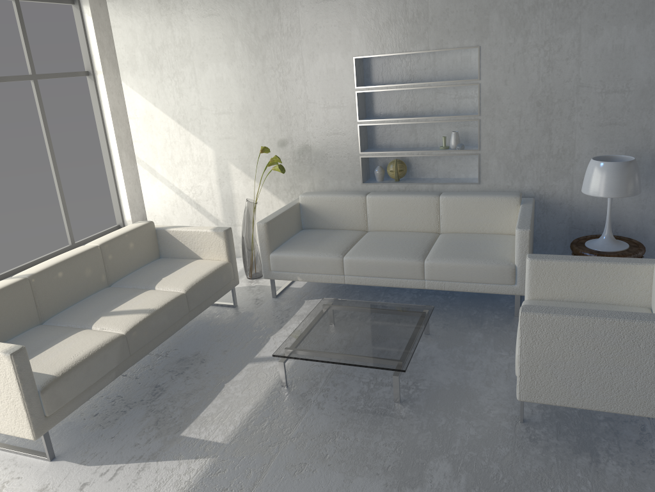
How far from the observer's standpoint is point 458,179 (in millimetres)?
4500

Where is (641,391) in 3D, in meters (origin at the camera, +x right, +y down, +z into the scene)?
(1.28, 0.59, 2.32)

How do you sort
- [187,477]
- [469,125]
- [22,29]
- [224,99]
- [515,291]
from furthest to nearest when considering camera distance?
[22,29] > [224,99] > [469,125] > [515,291] > [187,477]

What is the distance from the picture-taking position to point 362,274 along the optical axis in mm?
3924

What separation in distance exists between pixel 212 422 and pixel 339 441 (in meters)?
0.67

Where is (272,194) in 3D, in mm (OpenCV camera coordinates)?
(-476, -448, 4937)

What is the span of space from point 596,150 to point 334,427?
2.67 metres

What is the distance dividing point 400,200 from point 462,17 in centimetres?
135

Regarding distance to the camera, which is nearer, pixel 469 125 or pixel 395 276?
pixel 395 276

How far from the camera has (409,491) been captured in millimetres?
2275

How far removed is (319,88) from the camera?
14.7ft

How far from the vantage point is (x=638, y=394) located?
7.63 ft

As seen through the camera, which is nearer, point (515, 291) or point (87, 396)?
point (87, 396)

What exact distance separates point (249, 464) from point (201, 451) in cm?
26

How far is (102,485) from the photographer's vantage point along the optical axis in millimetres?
2459

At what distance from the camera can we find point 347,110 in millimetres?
4462

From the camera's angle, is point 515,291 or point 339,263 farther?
point 339,263

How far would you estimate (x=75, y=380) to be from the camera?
273 cm

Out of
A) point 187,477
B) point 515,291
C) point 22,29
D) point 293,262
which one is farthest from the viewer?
point 22,29

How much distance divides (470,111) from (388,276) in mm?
1491

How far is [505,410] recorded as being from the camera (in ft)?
8.96

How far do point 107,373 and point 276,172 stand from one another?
7.91ft

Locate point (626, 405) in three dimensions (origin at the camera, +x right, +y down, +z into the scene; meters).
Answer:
(1.24, 0.66, 2.36)
